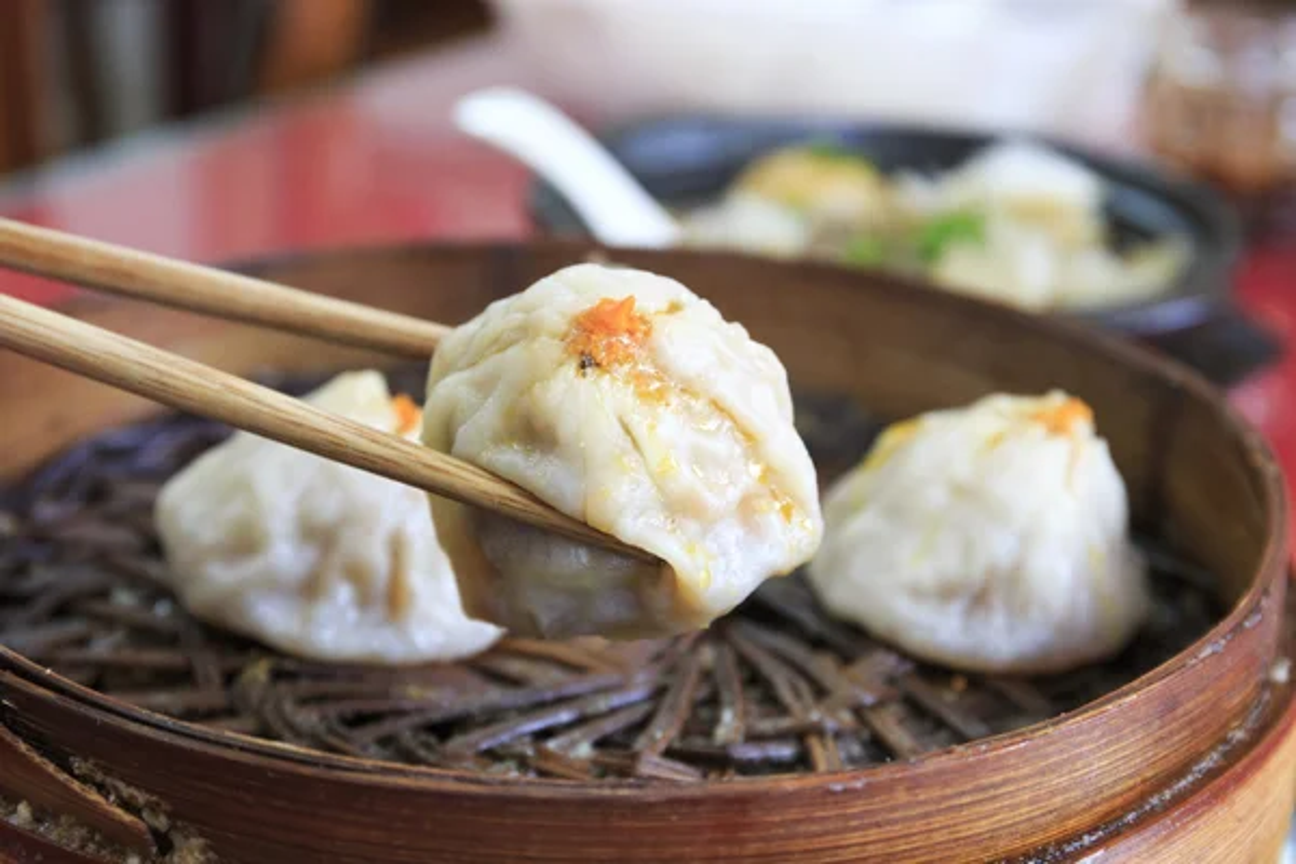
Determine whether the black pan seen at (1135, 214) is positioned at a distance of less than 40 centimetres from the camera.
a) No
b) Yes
a
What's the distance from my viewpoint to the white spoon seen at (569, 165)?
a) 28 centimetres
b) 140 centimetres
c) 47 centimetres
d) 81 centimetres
c
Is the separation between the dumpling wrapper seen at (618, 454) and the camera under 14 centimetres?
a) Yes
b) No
b
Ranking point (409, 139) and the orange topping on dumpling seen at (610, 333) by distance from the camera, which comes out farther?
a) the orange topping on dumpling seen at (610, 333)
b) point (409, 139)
b
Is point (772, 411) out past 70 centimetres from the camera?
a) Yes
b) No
b
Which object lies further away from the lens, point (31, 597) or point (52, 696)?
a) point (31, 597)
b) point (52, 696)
a
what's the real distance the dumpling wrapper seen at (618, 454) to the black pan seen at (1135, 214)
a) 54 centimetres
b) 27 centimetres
b
